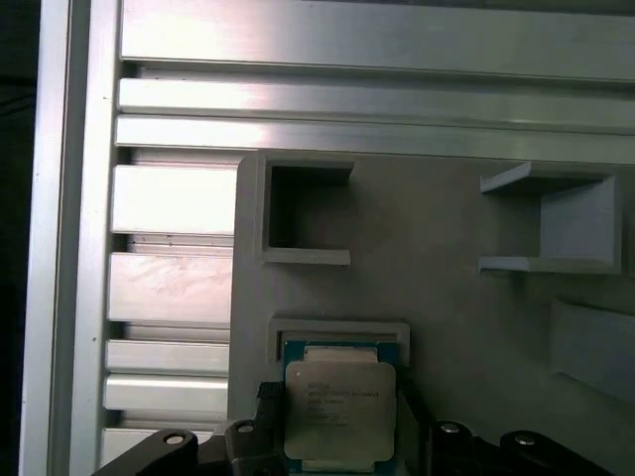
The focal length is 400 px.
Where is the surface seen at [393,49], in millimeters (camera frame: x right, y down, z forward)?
(36, -89, 181)

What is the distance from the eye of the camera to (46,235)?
0.18m

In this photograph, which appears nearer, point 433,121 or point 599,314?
point 599,314

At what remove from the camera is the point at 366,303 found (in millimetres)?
172

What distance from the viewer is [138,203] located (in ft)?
0.59

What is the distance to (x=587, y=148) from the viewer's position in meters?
0.18

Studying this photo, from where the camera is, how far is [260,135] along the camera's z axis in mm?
180

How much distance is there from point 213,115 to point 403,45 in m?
0.09

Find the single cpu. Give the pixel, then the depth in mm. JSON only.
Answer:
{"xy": [340, 407], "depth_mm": 147}

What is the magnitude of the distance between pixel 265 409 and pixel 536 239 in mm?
135

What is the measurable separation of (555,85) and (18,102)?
4.044 feet

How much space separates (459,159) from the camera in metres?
0.18

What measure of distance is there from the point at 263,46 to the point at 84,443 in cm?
19.8

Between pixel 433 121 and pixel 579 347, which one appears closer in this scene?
pixel 579 347

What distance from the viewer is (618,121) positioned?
182 millimetres

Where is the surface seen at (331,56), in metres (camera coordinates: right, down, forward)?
(0.008, -0.086, 0.180)

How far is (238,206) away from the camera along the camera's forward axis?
17.4 cm
